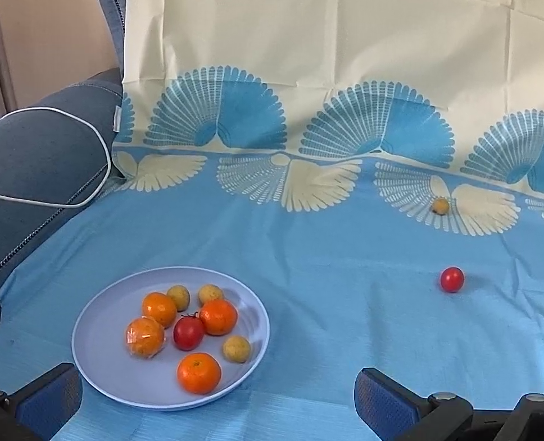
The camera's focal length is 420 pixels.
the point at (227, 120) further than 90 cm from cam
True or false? false
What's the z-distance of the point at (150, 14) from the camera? 68.5 cm
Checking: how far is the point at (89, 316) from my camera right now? 39.8 cm
